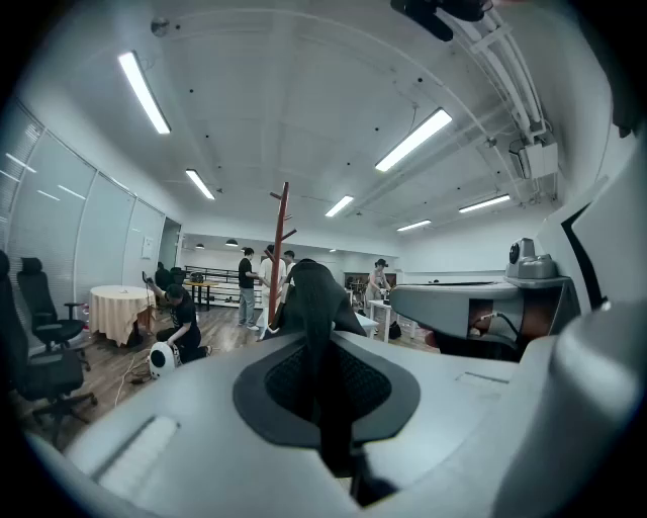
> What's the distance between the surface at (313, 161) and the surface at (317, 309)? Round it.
about 3.6 meters
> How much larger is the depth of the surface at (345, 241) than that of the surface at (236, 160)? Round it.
about 2.6 meters
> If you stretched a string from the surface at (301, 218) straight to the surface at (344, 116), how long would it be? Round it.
about 3.4 meters
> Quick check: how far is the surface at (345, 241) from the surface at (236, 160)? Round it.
about 4.2 meters
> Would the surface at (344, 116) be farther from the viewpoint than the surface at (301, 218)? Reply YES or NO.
NO
